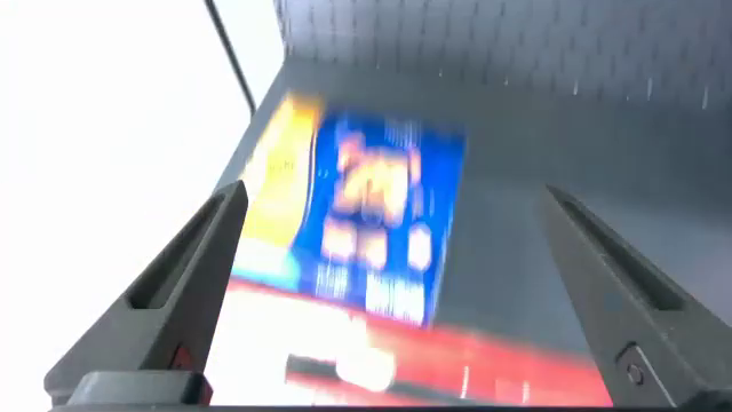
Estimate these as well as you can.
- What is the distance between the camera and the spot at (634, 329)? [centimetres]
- 7.8 cm
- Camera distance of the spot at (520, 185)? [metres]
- 0.334 m
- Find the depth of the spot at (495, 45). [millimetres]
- 417 mm
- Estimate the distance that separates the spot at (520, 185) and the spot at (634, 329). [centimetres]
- 27.3 cm
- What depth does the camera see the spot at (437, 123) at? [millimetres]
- 379 mm
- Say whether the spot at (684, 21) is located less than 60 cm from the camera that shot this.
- yes
